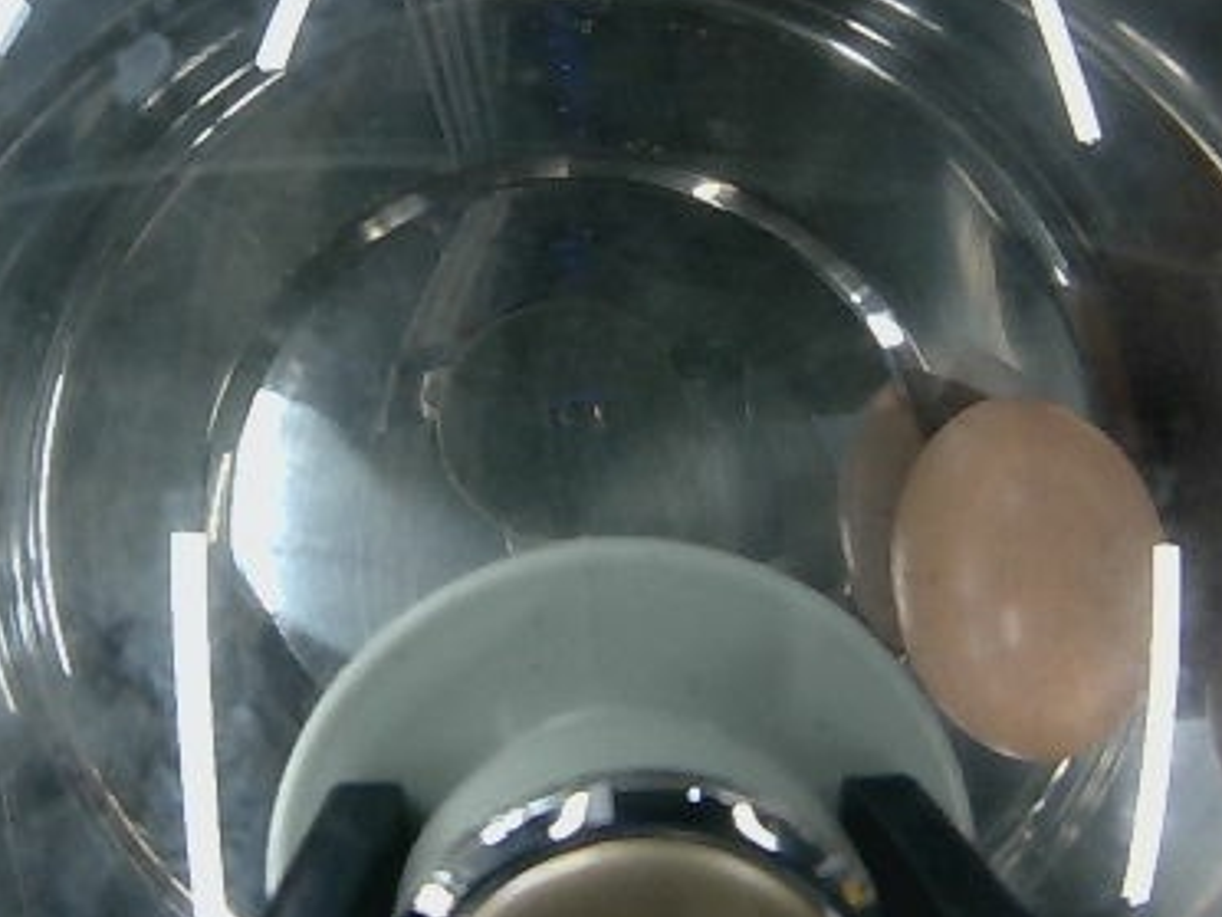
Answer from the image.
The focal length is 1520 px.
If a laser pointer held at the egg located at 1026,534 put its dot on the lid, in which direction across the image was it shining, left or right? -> left
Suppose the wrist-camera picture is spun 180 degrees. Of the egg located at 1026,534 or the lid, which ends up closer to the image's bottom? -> the lid
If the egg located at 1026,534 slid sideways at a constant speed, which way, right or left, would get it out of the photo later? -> left
